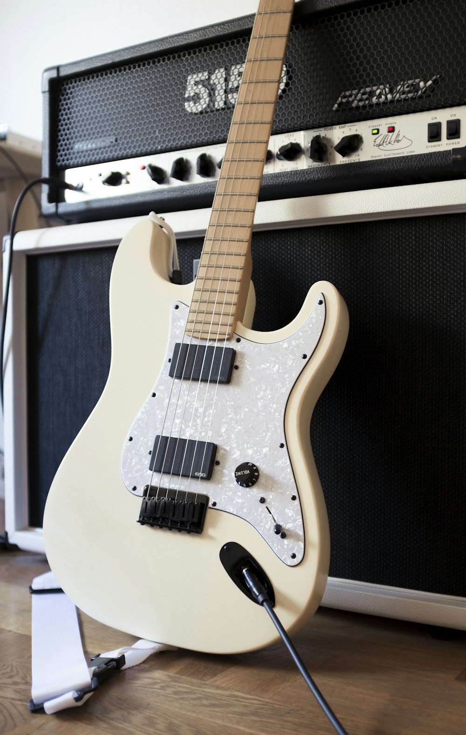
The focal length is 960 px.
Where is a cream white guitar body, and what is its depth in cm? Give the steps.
Position in the image: (240, 434)
Edge pixels: (158, 226), (179, 643)
Apparent span = √((179 - 158)² + (643 - 226)²) = 418 px
Actual span ≈ 46.7 cm
Depth = focal length × actual span / apparent span = 960 × 46.7 / 418 = 107.3 cm
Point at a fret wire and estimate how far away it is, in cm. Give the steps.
Position in the image: (220, 266)
Edge pixels: (199, 265), (242, 268)
Apparent span = √((242 - 199)² + (268 - 265)²) = 43 px
Actual span ≈ 5.1 cm
Depth = focal length × actual span / apparent span = 960 × 5.1 / 43 = 113.9 cm
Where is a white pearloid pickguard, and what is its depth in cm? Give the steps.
Position in the image: (231, 431)
Edge pixels: (229, 340), (286, 563)
Apparent span = √((286 - 229)² + (563 - 340)²) = 230 px
Actual span ≈ 25.5 cm
Depth = focal length × actual span / apparent span = 960 × 25.5 / 230 = 106.4 cm
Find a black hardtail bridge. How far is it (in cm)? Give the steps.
Position in the image: (174, 510)
Edge pixels: (141, 507), (205, 513)
Apparent span = √((205 - 141)² + (513 - 507)²) = 64 px
Actual span ≈ 7.1 cm
Depth = focal length × actual span / apparent span = 960 × 7.1 / 64 = 106.5 cm
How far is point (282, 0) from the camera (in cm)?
119.3
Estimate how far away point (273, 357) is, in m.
1.06
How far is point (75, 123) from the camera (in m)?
1.38
